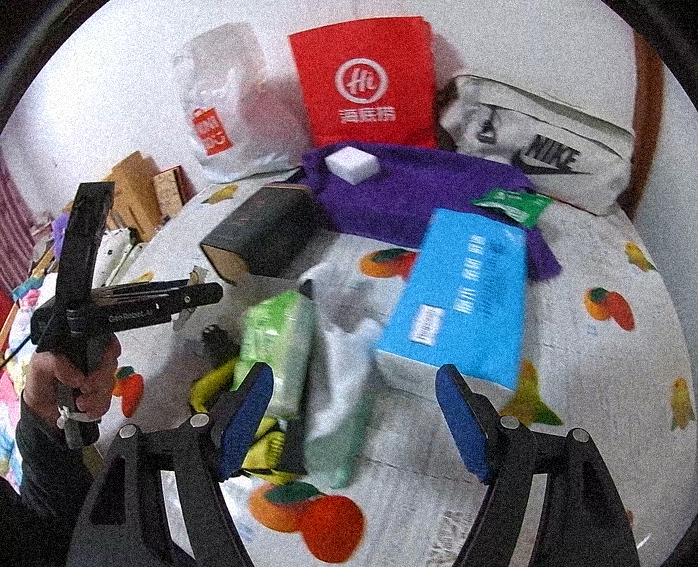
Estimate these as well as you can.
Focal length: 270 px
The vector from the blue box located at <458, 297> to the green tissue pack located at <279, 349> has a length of 11.4 cm.
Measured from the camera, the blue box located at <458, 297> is 16.4 cm away.
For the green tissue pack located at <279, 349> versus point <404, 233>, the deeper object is point <404, 233>.
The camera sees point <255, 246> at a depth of 23.8 cm.
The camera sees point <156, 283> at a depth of 21.7 cm.
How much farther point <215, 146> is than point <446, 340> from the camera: 25.4 cm.
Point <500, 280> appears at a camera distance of 16.7 cm.
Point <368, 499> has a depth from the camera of 14.0 cm.
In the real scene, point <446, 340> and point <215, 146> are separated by 51.1 cm, point to point.
